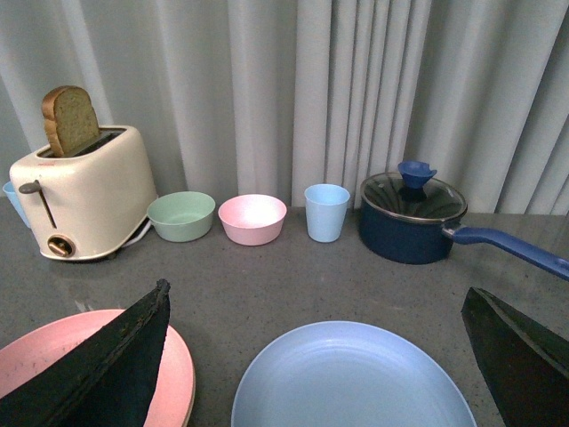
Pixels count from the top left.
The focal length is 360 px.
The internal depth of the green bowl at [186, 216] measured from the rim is 1.4 inches.
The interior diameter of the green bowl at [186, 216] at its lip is 4.5 inches.
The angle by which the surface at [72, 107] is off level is 87°.
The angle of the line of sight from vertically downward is 59°.
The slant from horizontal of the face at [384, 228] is 88°.
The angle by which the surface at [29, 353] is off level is 36°.
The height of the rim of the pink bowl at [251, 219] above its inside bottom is 1.6 inches.
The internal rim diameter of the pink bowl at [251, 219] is 4.4 inches.
